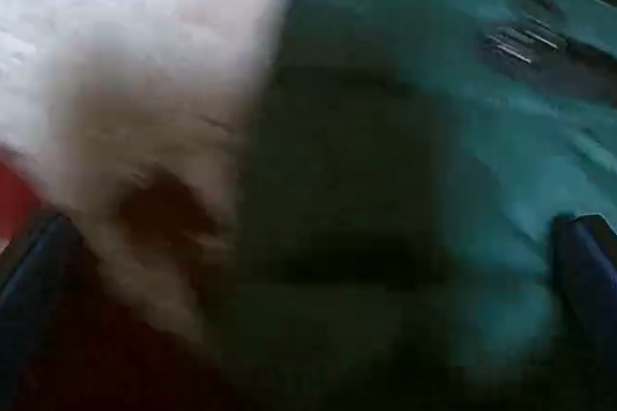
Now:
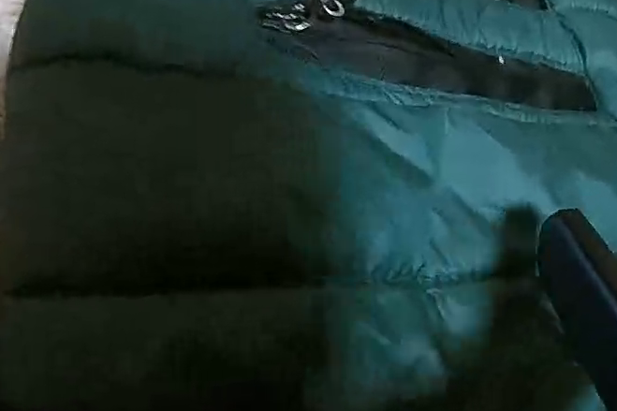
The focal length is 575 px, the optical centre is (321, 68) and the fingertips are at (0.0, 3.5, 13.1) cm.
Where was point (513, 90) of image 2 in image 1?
out of view
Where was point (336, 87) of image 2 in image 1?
[551, 108]
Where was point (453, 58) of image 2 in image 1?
out of view
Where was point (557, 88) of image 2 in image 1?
out of view
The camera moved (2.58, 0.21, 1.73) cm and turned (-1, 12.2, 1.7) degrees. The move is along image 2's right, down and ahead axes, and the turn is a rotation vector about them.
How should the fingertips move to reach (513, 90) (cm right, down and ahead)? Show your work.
In image 1: out of view, so can't triangulate
Estimated depth ≈ 15.3 cm
Right of the camera ≈ 5.3 cm
Down from the camera ≈ 0.6 cm
Offset = (right, down, depth) − fingertips = (5.3, 0.6, 15.3) − (0.0, 3.5, 13.1) = (5.3, -2.9, 2.2) cm
Between the fingers? no
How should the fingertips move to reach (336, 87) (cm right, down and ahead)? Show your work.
In image 1: (551, 108)
Lens distortion: too large to triangulate
Estimated depth ≈ 12.4 cm
Right of the camera = (x − centre x) × depth ÷ focal length = (336 − 321) × 12.4 ÷ 575 = 0.3 cm
Down from the camera = (y − centre y) × depth ÷ focal length = (87 − 68) × 12.4 ÷ 575 = 0.4 cm
Offset = (right, down, depth) − fingertips = (0.3, 0.4, 12.4) − (0.0, 3.5, 13.1) = (0.3, -3.1, -0.7) cm
Between the fingers? no
